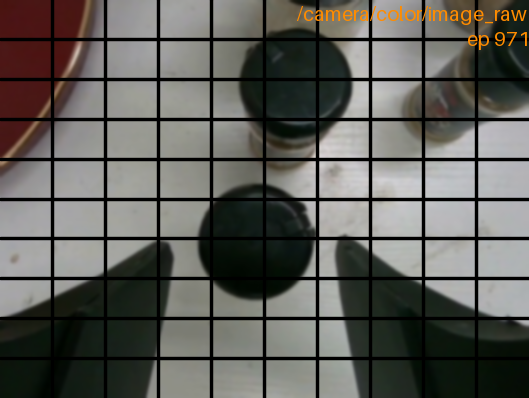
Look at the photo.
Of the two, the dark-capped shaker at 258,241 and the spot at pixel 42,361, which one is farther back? dark-capped shaker at 258,241
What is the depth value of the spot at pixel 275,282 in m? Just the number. 0.144
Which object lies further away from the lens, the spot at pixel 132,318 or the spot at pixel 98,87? spot at pixel 98,87
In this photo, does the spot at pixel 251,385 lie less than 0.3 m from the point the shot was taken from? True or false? true
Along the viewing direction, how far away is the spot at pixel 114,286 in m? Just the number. 0.100
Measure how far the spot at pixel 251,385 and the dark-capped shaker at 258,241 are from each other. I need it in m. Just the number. 0.136
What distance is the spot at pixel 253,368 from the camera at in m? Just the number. 0.242
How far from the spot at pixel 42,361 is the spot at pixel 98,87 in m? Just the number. 0.220
